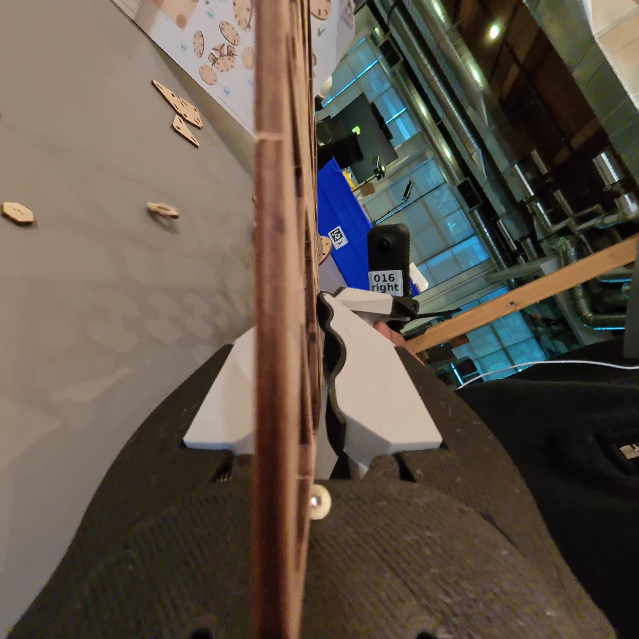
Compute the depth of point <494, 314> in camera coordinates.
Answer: 2.631 meters
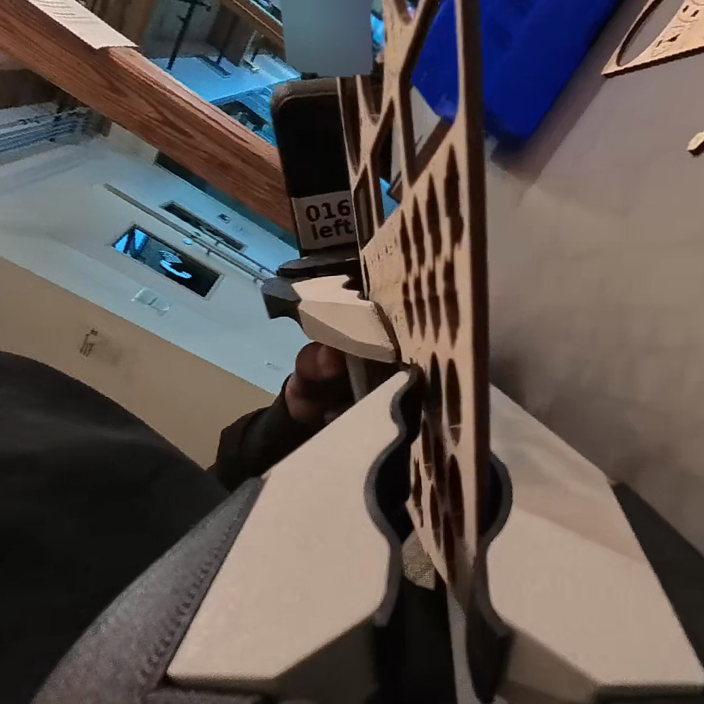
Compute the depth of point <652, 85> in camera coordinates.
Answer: 0.281 meters
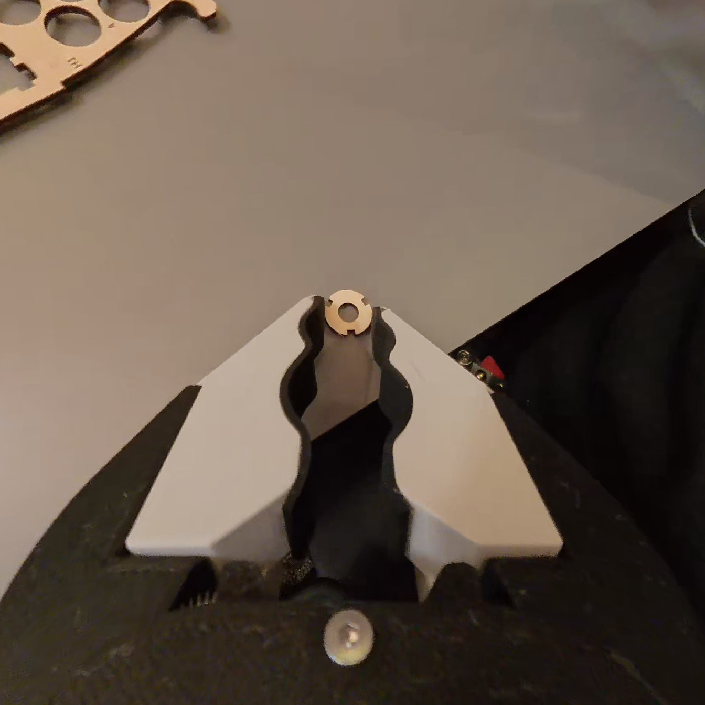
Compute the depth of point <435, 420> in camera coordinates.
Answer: 0.087 meters
